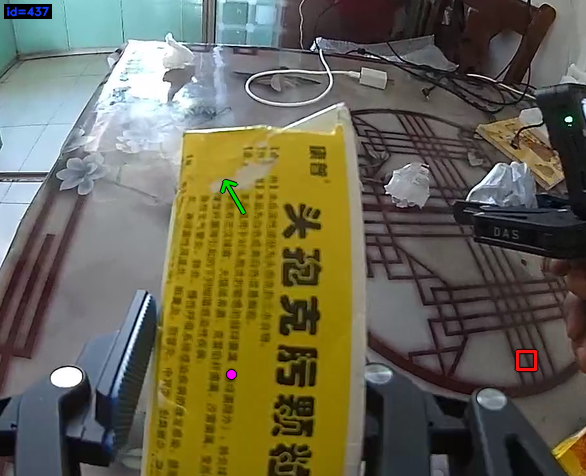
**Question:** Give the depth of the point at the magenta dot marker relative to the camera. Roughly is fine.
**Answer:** Maybe 7 centimetres.

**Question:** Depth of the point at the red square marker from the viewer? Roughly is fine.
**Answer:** The camera is 29 centimetres from the point at the red square marker.

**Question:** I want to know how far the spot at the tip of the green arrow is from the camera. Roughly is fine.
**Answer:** The depth is 9 centimetres.

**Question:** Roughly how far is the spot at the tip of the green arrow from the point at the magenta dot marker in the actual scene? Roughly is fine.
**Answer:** Close to 4 centimetres.

